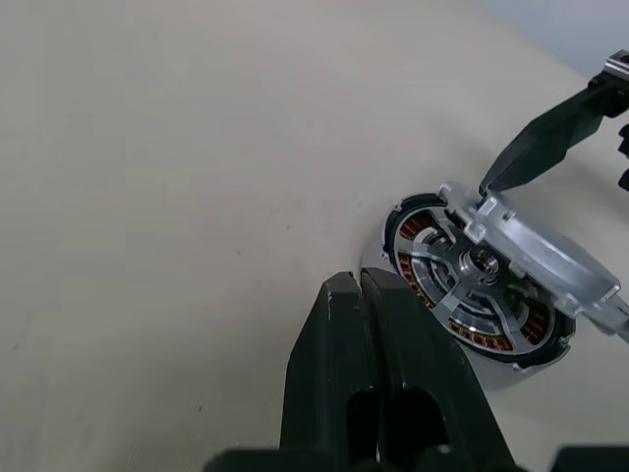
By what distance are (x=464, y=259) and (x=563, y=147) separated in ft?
0.253

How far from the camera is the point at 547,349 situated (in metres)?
0.148

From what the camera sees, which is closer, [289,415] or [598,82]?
[289,415]

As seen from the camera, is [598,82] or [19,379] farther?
[598,82]

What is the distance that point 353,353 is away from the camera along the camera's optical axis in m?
0.065

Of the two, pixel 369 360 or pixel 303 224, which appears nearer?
pixel 369 360

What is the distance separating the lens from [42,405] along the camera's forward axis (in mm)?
99

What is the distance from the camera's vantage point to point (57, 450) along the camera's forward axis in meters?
0.094

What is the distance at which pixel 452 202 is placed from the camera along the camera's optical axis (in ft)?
0.507

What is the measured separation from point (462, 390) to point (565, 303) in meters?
0.096

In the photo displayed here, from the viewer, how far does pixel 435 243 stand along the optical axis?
162 millimetres

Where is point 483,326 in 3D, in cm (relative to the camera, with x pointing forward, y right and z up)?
(14.8, 6.4, -3.4)

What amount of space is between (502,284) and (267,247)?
0.095 m

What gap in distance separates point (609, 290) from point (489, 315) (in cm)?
4.0

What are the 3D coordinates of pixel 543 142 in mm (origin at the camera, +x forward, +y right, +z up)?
(171, 102, 43)

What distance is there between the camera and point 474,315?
149mm

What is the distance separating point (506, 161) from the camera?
0.175 meters

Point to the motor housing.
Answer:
(472, 294)
